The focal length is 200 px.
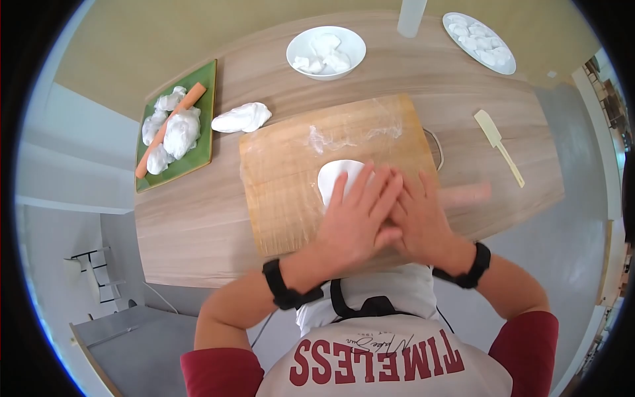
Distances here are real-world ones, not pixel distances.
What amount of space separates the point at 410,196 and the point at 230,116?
0.321 metres

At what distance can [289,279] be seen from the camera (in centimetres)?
23.5

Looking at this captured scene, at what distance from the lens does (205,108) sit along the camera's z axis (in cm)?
35.4

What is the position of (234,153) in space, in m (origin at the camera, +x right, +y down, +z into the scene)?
(-0.169, -0.077, 0.339)

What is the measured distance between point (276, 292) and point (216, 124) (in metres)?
0.304

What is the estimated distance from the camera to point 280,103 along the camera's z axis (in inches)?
13.65

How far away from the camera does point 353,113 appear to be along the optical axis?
1.043 ft

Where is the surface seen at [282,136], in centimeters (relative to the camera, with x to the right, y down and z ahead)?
(-7.6, -10.0, 32.7)

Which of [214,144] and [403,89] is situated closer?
[403,89]

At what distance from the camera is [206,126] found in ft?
1.140

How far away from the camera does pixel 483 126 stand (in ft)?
0.988

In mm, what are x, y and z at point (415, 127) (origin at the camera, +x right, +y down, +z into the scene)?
(148, -116, 310)

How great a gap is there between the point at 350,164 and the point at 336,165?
21 mm

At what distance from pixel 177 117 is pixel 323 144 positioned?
29.8 cm

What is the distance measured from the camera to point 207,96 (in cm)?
35.5

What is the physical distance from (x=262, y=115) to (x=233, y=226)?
0.201m

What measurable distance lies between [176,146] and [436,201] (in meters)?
0.463

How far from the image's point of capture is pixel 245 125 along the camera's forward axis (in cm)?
31.9

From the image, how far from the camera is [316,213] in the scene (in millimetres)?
310
